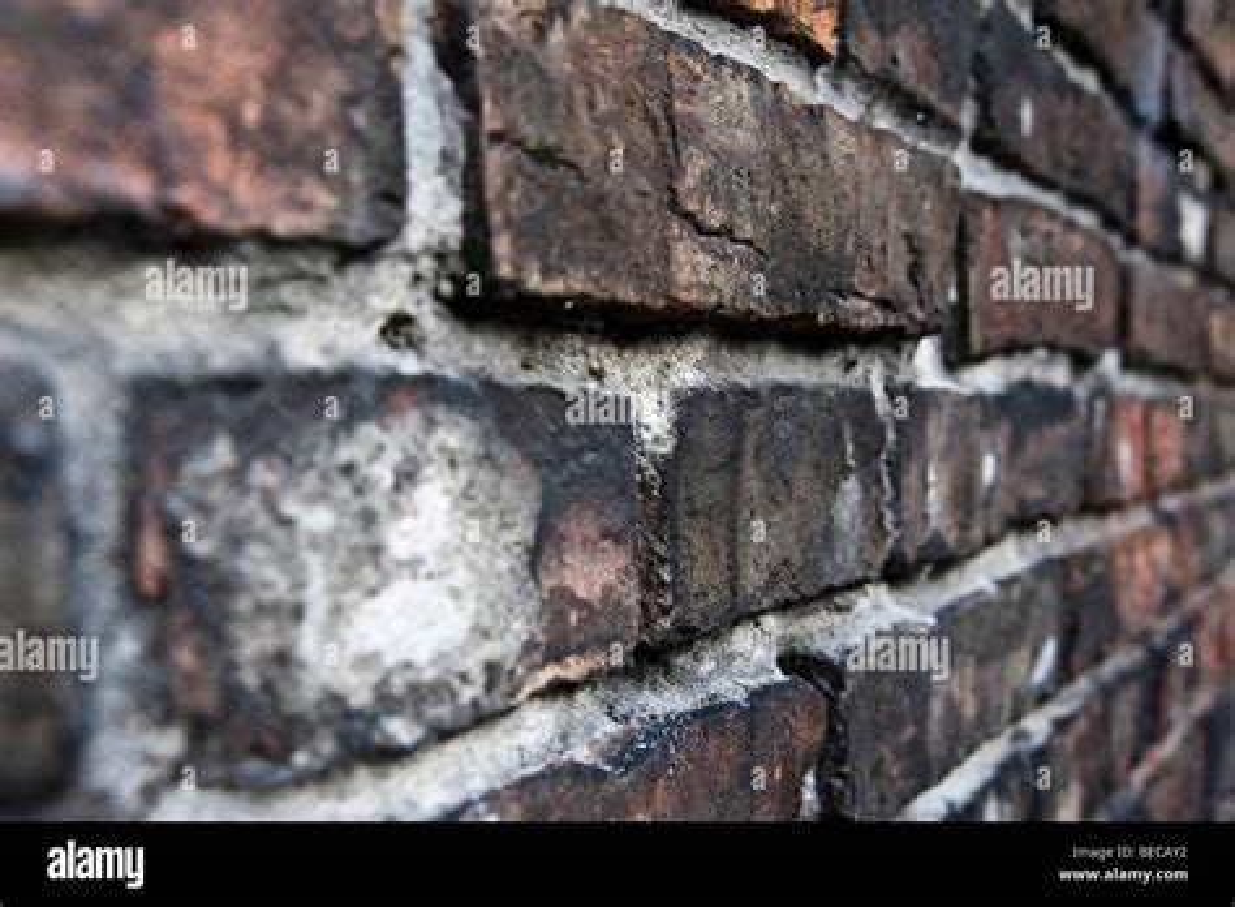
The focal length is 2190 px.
I'm about to grab the brick at column 373, row 559. How wide is it? (Unit: cm)
=> About 10.0 centimetres
From this vantage point, how far off is the brick at column 373, row 559? (Unit: cm)
=> About 44.1 centimetres
